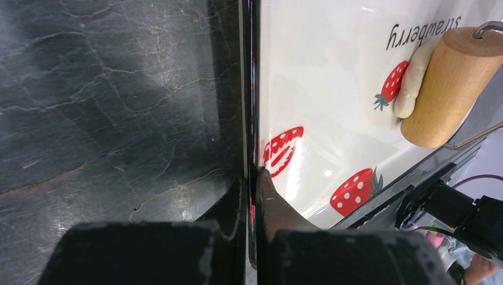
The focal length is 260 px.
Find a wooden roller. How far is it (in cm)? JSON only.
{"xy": [467, 57], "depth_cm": 16.9}
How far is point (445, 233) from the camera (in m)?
0.443
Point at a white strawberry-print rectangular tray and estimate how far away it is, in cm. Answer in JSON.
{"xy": [339, 46], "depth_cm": 14.5}
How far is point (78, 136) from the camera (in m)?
0.090
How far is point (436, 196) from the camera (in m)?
0.458
